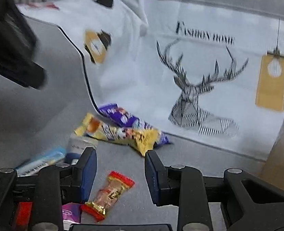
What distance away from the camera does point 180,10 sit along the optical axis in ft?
1.749

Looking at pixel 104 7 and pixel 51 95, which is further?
pixel 104 7

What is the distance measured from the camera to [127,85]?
50.1 centimetres

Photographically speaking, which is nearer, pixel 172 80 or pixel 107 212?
pixel 107 212

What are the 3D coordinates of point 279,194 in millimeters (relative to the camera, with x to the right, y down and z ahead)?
(46, 27, 74)

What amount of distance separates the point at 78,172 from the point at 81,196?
0.034ft

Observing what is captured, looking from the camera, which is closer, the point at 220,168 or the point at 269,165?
the point at 269,165

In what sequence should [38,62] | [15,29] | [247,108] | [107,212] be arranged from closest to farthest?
1. [15,29]
2. [107,212]
3. [38,62]
4. [247,108]

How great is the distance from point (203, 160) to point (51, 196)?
12.52 inches

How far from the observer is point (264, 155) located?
0.380 m

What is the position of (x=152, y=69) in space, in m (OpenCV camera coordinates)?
(0.022, -0.097, 0.533)

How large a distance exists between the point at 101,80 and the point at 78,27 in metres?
0.097

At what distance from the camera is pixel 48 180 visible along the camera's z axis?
0.084m

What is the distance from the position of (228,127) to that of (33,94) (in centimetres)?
32.2

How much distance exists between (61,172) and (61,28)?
316mm

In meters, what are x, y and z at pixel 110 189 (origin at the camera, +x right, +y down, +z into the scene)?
(-0.036, 0.087, 0.292)

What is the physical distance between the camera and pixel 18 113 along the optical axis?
0.290 meters

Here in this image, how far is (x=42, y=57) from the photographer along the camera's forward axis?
307 millimetres

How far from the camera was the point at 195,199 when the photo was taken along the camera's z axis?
7.5cm

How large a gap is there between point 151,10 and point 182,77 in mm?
176

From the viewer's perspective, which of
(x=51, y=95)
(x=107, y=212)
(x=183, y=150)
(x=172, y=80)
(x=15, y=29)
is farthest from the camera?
(x=172, y=80)

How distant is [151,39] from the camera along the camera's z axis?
1.800ft

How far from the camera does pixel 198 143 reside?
402 mm
